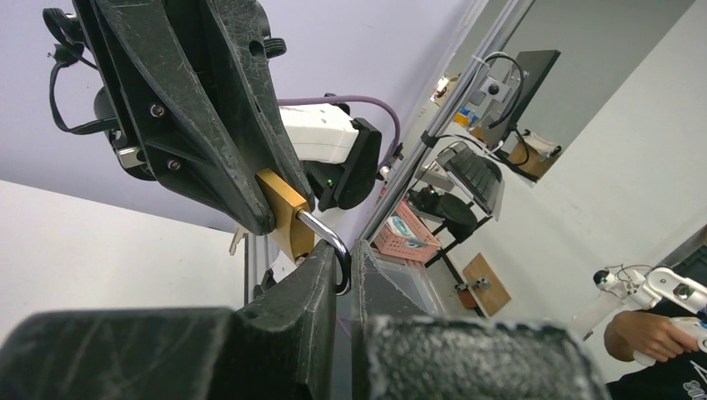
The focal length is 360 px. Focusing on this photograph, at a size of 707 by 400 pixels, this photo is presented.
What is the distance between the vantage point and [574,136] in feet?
7.998

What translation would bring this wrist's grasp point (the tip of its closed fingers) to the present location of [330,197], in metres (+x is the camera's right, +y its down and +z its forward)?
(-0.032, -0.026, 0.330)

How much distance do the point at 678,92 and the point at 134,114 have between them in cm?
267.9

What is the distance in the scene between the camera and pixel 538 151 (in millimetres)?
2700

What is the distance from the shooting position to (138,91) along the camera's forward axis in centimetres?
15.9

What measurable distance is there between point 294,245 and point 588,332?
111.2cm

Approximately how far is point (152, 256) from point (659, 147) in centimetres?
249.6

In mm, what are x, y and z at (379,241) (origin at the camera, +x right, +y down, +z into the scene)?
(66, 115, 1118)

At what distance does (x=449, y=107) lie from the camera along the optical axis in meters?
0.812

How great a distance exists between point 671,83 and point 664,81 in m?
0.041

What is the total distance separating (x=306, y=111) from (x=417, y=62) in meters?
0.524

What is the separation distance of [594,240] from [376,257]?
1748mm

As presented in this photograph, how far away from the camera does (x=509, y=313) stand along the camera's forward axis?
252.5cm

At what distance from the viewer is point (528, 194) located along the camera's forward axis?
265.4cm

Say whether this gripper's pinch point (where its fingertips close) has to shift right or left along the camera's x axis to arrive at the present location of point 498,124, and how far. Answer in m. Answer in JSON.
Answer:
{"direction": "right", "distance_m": 0.286}

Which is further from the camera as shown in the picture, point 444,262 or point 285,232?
point 444,262

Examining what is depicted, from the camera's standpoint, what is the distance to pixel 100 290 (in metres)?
0.592

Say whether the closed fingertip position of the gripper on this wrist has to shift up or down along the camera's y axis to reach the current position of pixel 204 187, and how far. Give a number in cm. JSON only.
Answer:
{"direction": "up", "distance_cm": 2.4}

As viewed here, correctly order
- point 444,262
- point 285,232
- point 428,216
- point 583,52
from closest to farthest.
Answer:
point 285,232, point 428,216, point 583,52, point 444,262

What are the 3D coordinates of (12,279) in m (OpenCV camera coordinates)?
(-0.519, 0.114, 0.538)

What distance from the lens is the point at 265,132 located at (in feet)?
0.526

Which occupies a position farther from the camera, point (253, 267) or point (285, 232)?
point (253, 267)

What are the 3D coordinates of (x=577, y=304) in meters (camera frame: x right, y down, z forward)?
(1.319, 0.606, 2.158)

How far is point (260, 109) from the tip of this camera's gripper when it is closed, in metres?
0.071

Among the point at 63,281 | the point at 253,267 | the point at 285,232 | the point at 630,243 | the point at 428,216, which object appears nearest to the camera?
the point at 285,232

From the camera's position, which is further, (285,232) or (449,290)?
(449,290)

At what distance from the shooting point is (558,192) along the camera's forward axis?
8.061 ft
